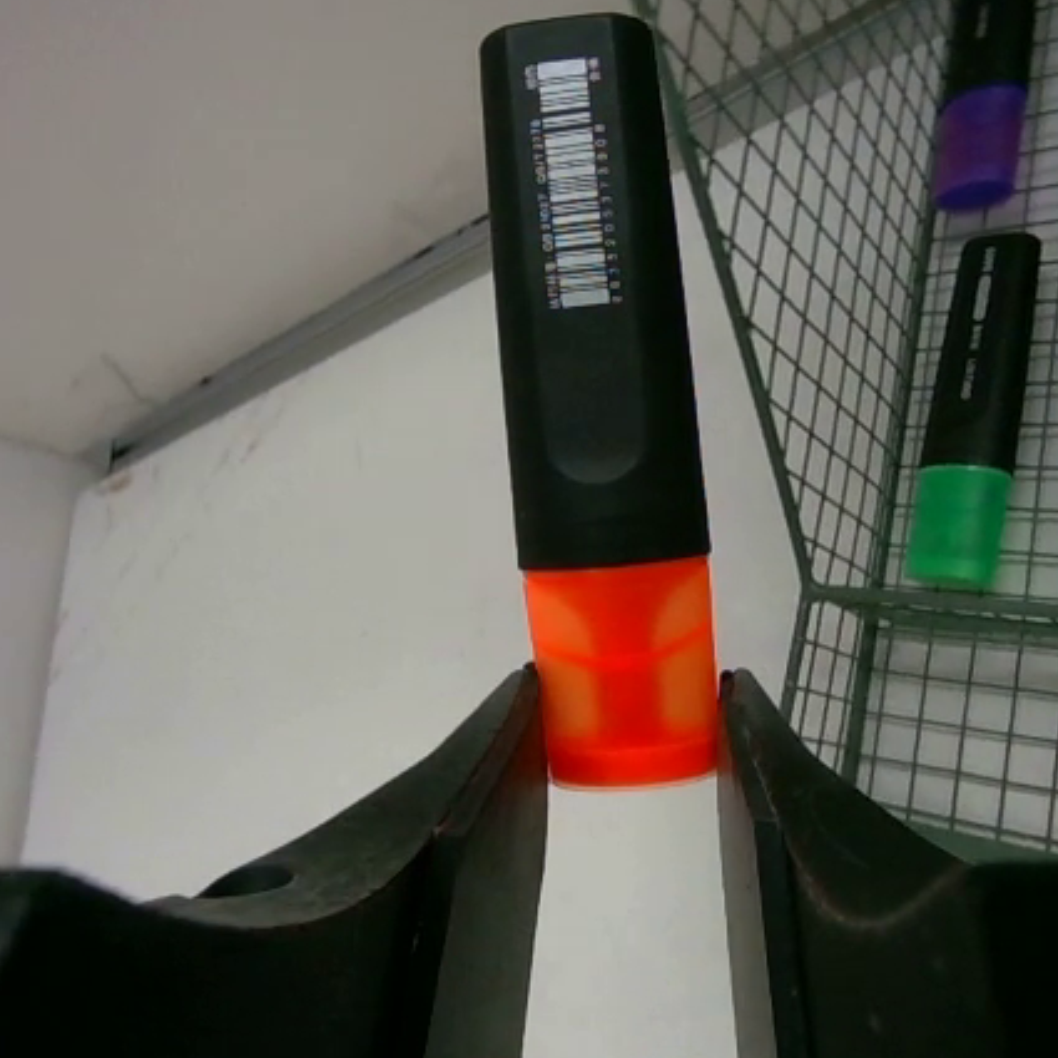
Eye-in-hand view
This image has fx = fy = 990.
Suppose the green marker near (979,389) and the orange-capped marker near (598,384) swapped positions. From the camera's view, which side of the orange-capped marker near (598,384) would the green marker near (979,389) sit on, right or left?
Left.
If a scanner swept across the photo starting from its left edge, which would it reach first, the orange-capped marker near (598,384) or the green marker near (979,389)?
The orange-capped marker.
A rangefinder aimed at the orange-capped marker near (598,384) accidentally measured the green marker near (979,389) instead. Is the resulting reading for the orange-capped marker near (598,384) too high or too low?
Too high.
If the camera's near clipping plane were pushed steadily outward, which of the green marker near (979,389) or the orange-capped marker near (598,384) would get clipped first?
The orange-capped marker.
